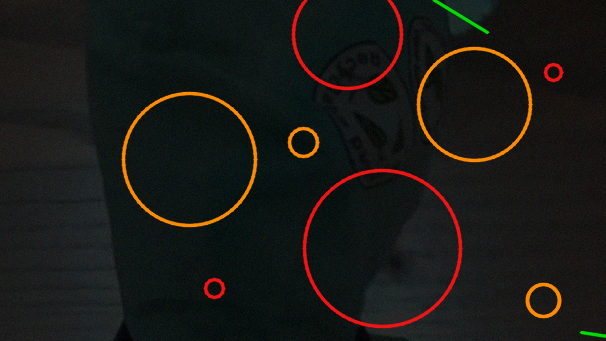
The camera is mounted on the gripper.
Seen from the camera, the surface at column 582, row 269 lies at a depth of 130mm.
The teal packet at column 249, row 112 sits 68mm from the camera.
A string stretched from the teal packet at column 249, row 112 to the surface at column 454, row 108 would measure 55mm.
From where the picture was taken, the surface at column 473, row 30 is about 105mm away.
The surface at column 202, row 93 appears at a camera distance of 69mm.
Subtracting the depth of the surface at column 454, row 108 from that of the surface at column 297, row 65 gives -42mm.
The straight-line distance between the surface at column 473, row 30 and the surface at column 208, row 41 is 54mm.
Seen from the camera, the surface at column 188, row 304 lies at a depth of 67mm.
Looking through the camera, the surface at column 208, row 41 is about 70mm away.
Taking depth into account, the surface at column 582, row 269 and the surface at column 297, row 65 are 87mm apart.
